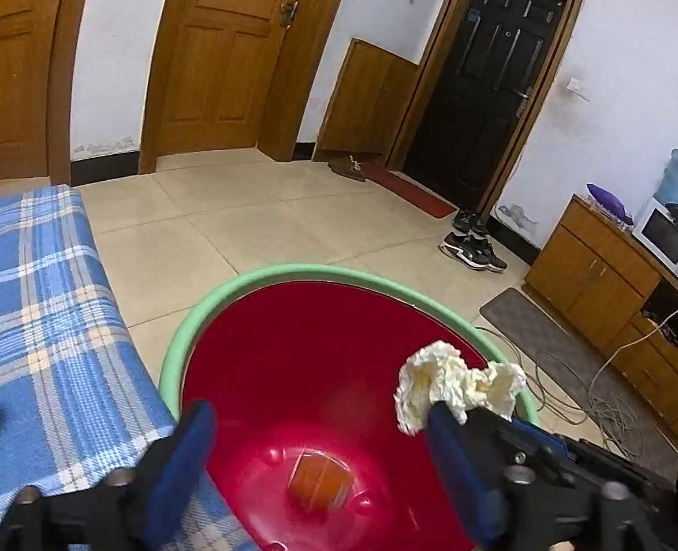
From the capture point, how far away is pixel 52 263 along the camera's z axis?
0.178m

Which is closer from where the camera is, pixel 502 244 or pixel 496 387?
pixel 496 387

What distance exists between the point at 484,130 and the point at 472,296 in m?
1.451

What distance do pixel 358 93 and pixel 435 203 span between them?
36.51 inches

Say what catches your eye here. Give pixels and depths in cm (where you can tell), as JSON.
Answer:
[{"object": "orange box", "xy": [320, 481], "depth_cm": 33.5}, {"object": "blue plaid cloth", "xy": [11, 287]}, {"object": "paper wad", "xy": [456, 386], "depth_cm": 14.9}]

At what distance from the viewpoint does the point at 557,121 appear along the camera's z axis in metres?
1.769

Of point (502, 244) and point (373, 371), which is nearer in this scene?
point (373, 371)

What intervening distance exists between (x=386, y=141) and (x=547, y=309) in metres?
1.741

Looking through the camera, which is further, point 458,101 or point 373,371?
point 458,101

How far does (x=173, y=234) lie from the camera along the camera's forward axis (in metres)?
1.195

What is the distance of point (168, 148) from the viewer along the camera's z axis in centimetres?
176.2

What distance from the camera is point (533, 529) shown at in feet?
0.163

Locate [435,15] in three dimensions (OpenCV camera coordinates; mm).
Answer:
(743, -1988, 2091)

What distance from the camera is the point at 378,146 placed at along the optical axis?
2644mm

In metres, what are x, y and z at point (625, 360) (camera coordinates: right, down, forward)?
(1.414, 0.368, 1.284)

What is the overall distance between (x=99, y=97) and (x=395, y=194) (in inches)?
71.10

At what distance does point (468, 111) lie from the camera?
231.2 centimetres

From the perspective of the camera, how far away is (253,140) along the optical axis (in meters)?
2.186
